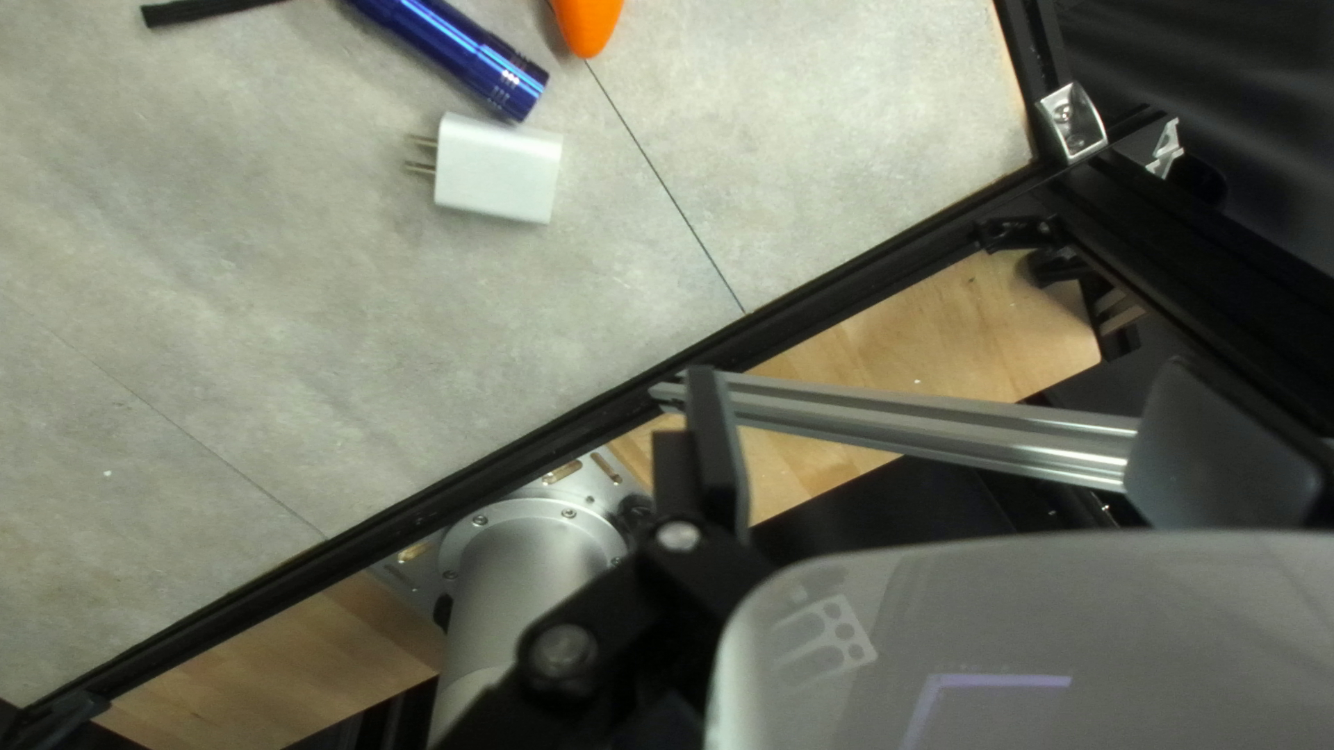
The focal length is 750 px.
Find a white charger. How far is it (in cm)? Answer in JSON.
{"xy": [497, 160], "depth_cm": 32.2}
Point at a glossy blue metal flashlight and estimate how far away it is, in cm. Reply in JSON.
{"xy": [483, 71], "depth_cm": 30.7}
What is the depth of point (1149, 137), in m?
0.343
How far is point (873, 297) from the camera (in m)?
0.381
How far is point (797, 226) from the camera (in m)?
0.378
